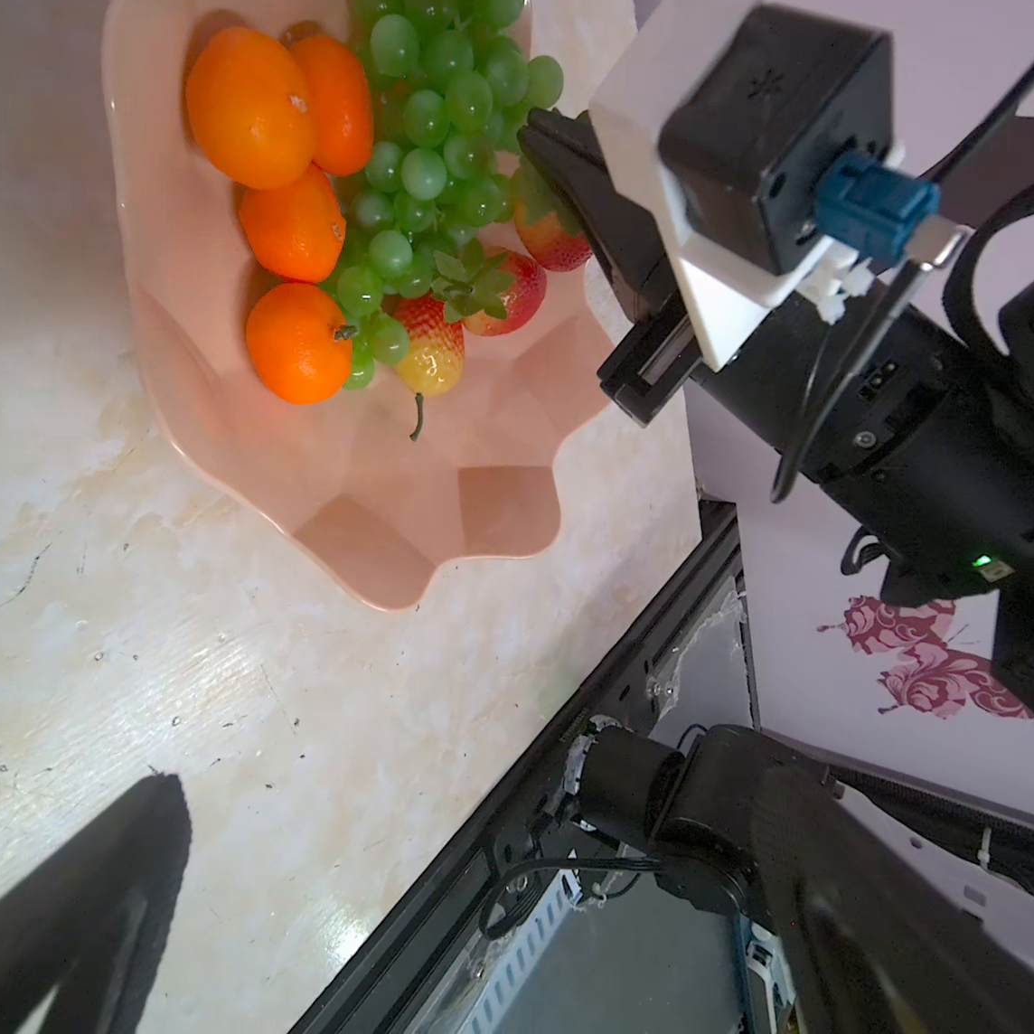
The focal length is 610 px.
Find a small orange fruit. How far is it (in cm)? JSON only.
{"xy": [249, 94], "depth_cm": 18.3}
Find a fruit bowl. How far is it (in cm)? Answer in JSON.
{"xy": [388, 504], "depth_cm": 26.3}
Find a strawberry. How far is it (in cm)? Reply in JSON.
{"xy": [521, 297], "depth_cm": 28.1}
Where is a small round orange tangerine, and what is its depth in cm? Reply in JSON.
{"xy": [333, 71], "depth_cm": 21.3}
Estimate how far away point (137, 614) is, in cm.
22.2
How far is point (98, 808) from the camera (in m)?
0.214
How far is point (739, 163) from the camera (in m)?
0.108
